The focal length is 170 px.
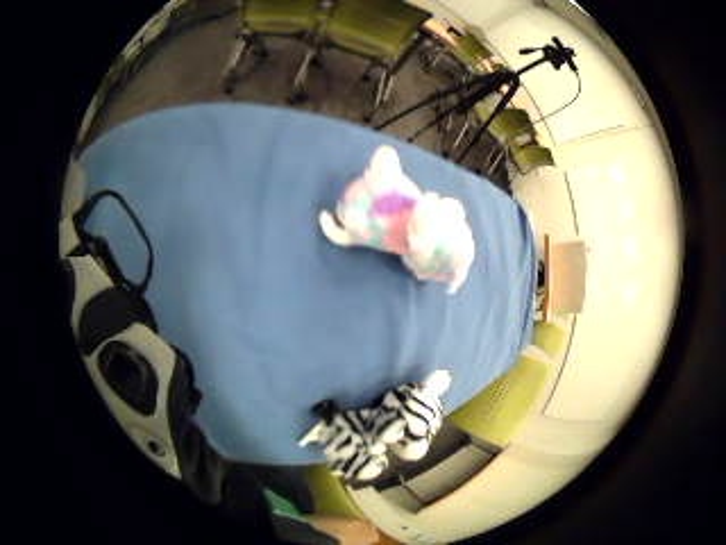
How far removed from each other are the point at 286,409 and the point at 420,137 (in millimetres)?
1789

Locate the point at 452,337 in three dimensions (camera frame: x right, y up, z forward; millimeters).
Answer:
(131, -118, 238)

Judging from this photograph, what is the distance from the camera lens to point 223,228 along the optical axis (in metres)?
0.123

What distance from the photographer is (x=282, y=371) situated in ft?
0.461

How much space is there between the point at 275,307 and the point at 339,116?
4.290 ft

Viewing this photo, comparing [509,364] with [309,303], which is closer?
[309,303]

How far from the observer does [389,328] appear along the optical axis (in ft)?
0.633

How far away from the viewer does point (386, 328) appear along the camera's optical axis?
19.1 centimetres

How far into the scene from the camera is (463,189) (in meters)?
0.265

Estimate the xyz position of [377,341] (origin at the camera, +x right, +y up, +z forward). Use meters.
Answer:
(0.010, -0.092, 0.186)

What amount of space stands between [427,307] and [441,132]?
6.430 ft

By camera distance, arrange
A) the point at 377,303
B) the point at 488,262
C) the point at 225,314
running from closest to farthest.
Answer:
the point at 225,314 < the point at 377,303 < the point at 488,262

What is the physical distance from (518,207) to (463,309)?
15.75 inches

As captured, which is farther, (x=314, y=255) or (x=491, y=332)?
(x=491, y=332)

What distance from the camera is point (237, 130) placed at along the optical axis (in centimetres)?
12.2

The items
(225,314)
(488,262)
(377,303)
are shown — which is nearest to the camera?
(225,314)

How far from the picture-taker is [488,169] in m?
1.588

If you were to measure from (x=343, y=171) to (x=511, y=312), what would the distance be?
0.467 m

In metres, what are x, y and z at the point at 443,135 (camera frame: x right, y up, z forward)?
(0.777, 1.321, 1.419)

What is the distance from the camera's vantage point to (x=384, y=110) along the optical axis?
1.091m

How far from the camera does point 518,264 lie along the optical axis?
35.5cm

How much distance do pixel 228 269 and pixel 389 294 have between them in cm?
16.8

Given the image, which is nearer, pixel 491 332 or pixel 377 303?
pixel 377 303
